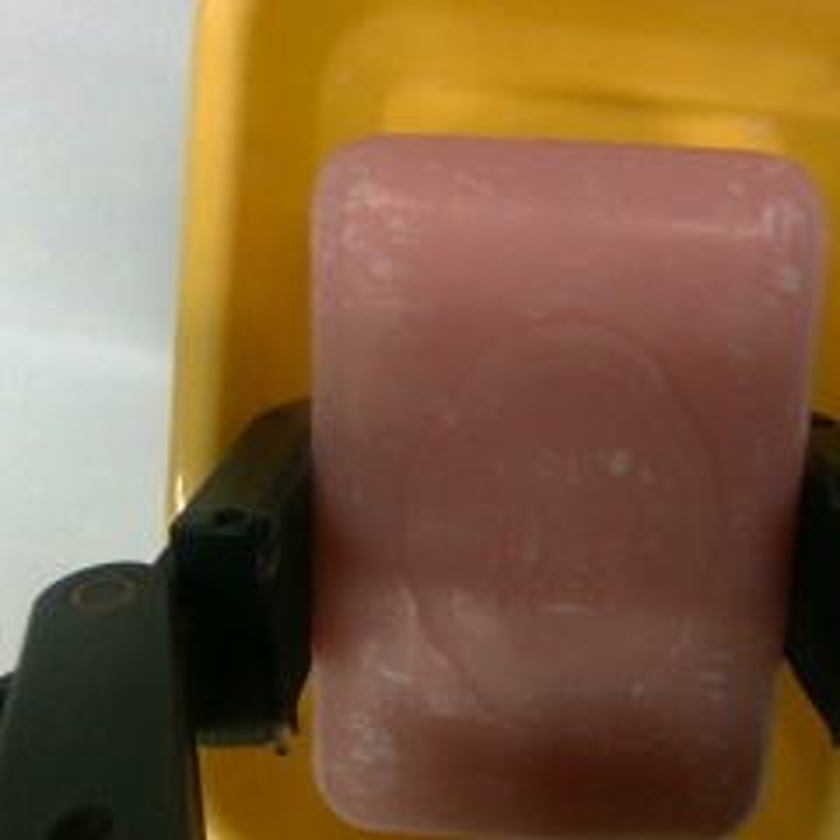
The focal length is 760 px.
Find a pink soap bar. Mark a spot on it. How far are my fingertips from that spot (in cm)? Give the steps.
Where the fingertips would meet: pixel (520, 478), depth ≈ 11.2 cm
Pink soap bar: pixel (568, 474), depth ≈ 6.8 cm
Forward = object depth − fingertip depth = 6.8 − 11.2 = -4.4 cm
Right of the fingertips ≈ 0.1 cm
Down from the fingertips ≈ -0.4 cm
Straight-line distance = √(forward² + right² + down²) = √((-4.4)² + 0.1² + (-0.4)²) = 4.4 cm
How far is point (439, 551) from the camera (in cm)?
7.1
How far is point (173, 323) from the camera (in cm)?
12.6
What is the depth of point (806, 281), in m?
0.07
